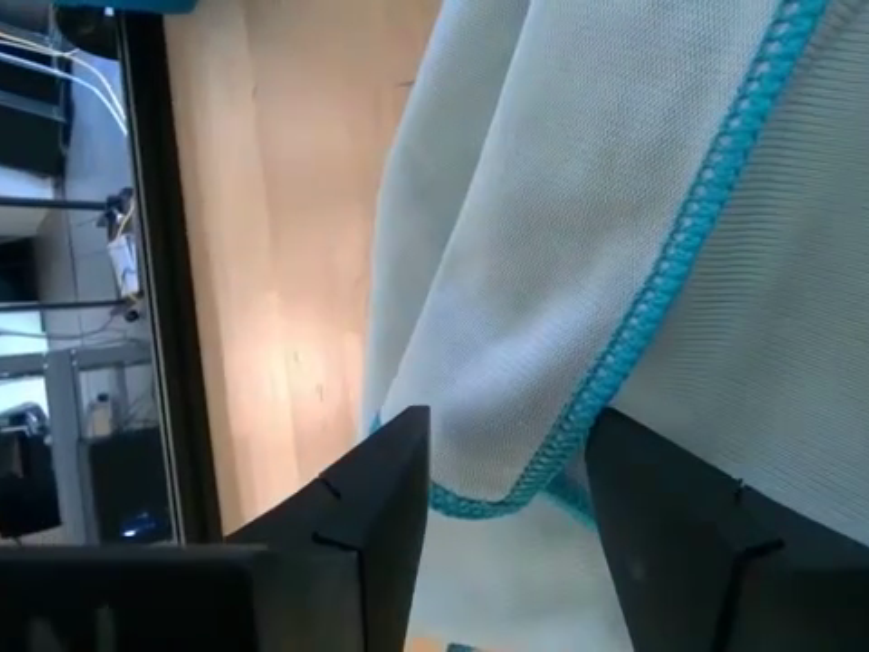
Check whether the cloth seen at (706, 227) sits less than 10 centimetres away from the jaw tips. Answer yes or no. Yes
